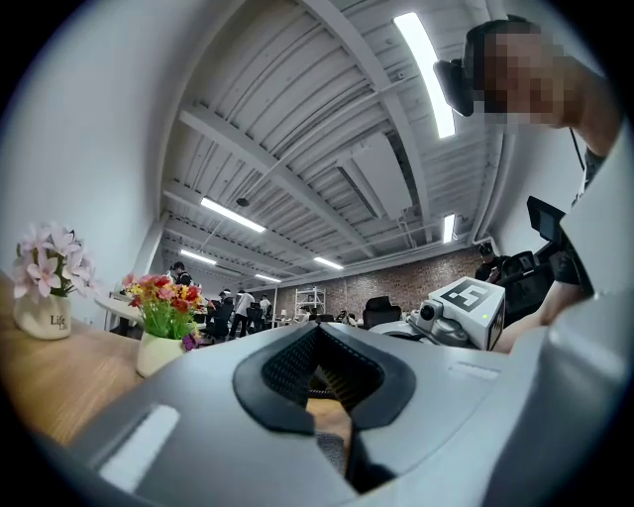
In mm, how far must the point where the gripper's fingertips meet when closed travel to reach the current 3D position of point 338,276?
4785

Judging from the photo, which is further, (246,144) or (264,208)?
(264,208)

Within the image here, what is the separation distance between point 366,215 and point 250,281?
4.496 m

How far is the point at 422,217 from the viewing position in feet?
8.812

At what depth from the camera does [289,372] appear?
2.80 inches

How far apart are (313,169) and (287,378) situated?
262.3 centimetres

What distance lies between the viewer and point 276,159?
6.733 ft

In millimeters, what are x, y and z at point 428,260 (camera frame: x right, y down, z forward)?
(3188, 268, 3677)

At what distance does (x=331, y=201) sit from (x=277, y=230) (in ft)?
5.382

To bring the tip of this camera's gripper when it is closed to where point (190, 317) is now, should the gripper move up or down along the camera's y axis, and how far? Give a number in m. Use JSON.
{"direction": "down", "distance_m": 0.072}

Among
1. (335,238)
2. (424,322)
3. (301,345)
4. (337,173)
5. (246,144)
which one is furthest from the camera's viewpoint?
(335,238)

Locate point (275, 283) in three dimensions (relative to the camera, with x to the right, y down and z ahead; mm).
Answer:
(-1446, 1149, 5158)

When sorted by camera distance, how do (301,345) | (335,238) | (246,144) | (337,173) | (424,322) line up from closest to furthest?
(301,345) → (424,322) → (246,144) → (337,173) → (335,238)

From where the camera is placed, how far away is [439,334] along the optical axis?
0.417 ft

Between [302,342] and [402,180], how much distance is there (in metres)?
2.554

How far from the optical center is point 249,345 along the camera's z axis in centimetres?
7.1

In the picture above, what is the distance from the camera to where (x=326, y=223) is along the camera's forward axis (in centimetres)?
343.8

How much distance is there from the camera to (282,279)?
203.26 inches

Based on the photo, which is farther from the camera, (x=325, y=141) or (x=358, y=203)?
(x=358, y=203)

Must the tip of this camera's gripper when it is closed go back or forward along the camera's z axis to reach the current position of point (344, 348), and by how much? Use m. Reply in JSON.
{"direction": "back", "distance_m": 0.032}

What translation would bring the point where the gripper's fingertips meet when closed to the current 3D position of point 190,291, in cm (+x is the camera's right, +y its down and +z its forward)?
(-25.4, 2.5, 12.6)

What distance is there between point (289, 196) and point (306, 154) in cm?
91.6

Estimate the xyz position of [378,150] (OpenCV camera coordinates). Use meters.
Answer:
(0.792, -1.293, 1.605)

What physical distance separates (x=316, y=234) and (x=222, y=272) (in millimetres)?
3831

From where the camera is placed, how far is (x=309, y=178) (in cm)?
243.7

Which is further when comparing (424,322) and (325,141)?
(325,141)

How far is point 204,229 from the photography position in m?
3.640
